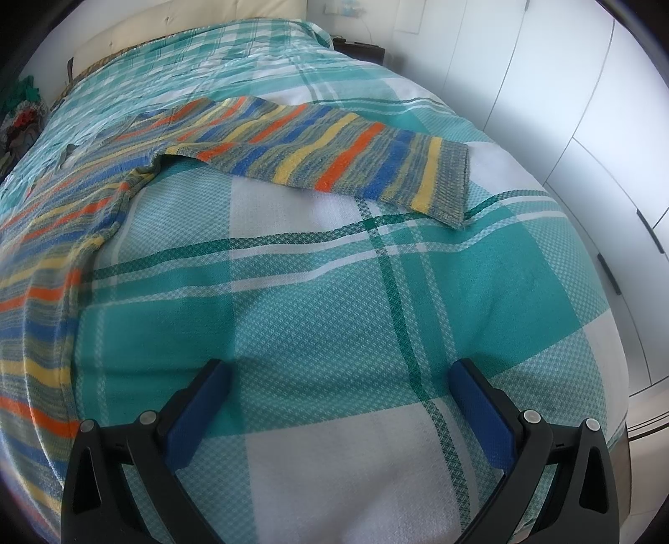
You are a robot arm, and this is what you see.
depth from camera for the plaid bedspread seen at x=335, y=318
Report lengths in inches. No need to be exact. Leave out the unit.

4

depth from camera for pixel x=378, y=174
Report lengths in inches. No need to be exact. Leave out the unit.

6

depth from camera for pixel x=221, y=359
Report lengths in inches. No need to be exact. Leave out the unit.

4

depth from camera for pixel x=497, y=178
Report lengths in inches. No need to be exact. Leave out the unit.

6

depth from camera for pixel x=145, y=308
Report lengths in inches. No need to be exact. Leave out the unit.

4

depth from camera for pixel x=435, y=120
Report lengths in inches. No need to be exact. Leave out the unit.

8

